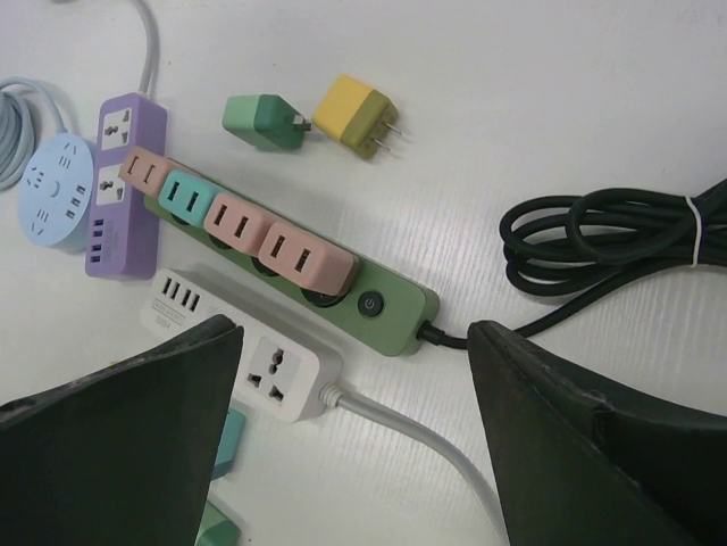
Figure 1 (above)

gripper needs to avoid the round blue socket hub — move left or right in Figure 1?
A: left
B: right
B
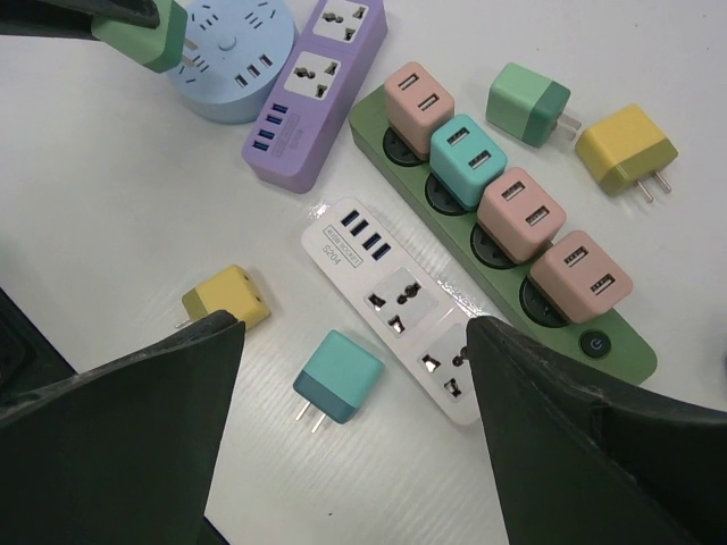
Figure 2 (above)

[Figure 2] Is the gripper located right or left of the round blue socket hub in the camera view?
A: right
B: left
A
